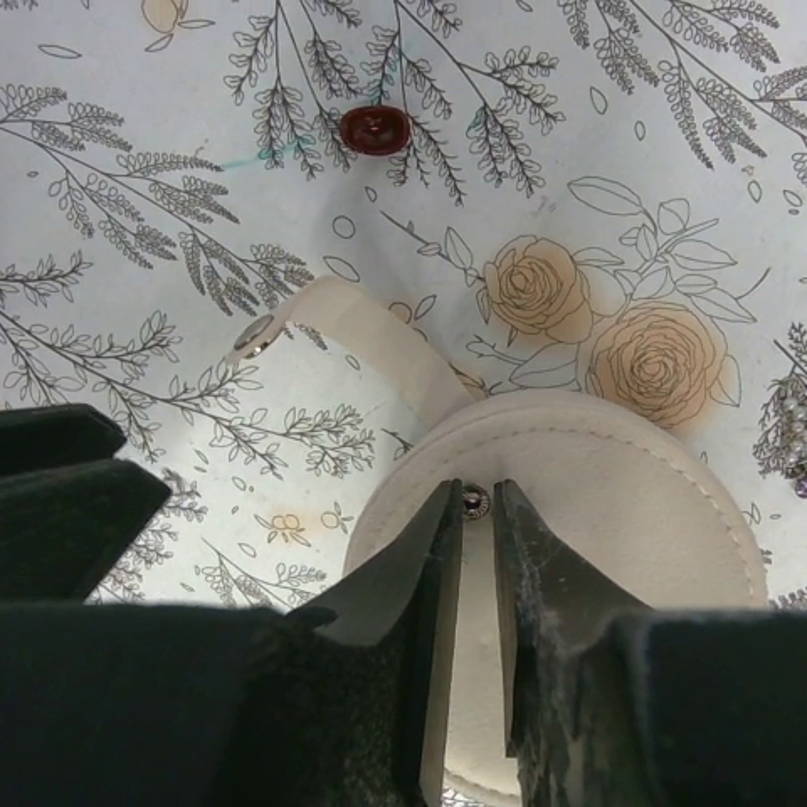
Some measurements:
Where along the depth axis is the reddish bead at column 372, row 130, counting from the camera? 16.7 cm, roughly.
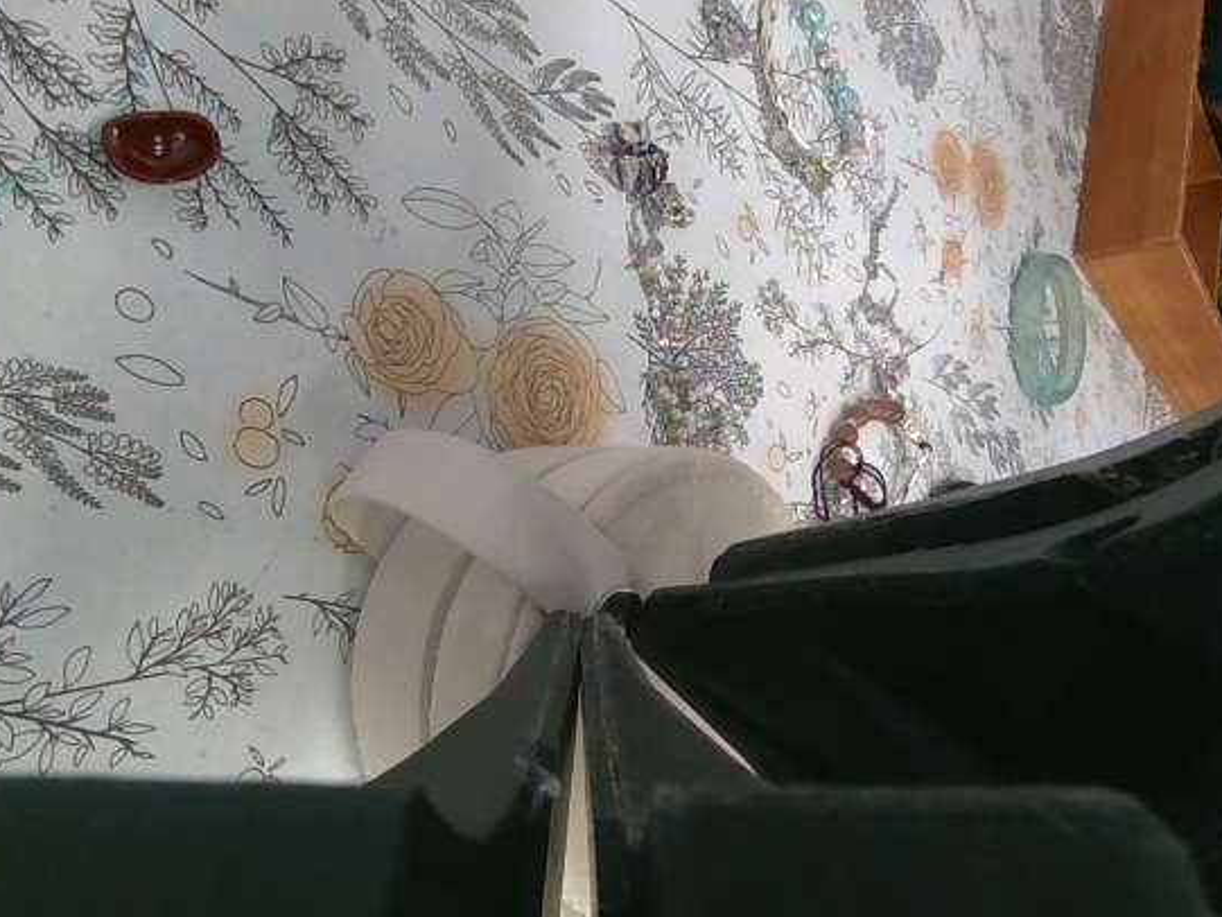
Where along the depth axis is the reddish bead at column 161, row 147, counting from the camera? 14.9 cm, roughly.
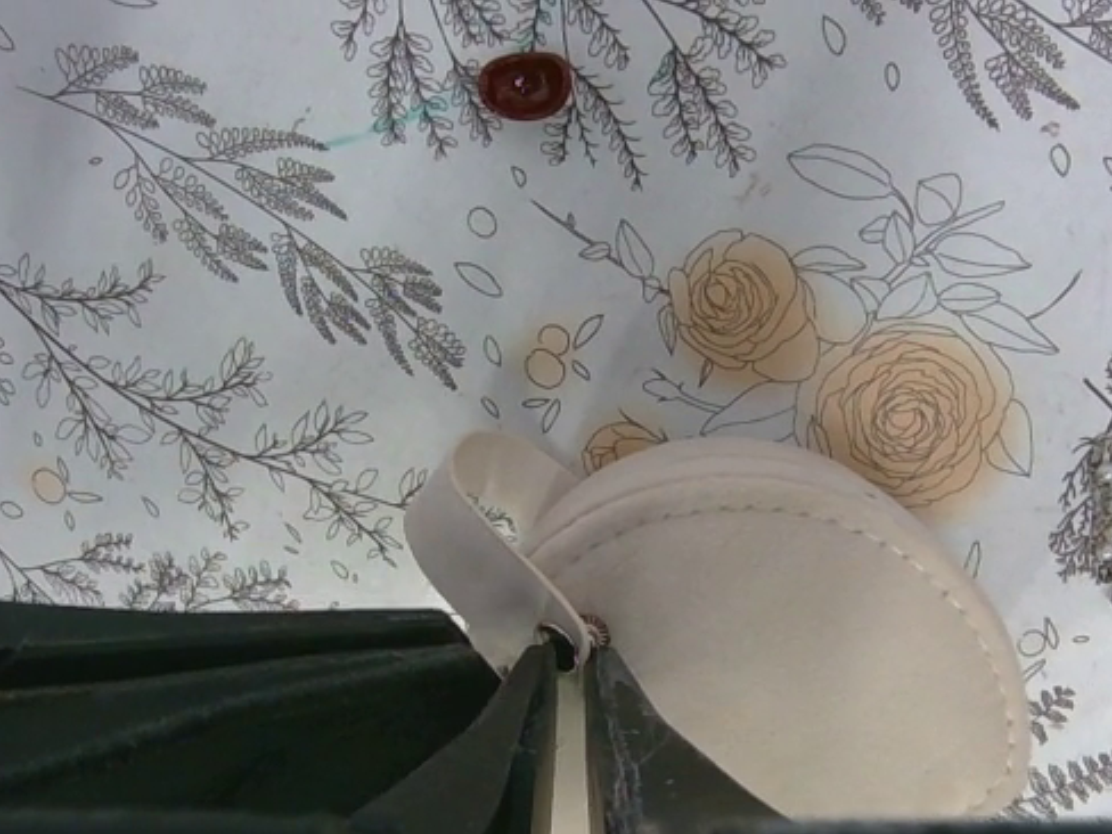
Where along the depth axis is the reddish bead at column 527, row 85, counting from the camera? 16.8 cm, roughly.
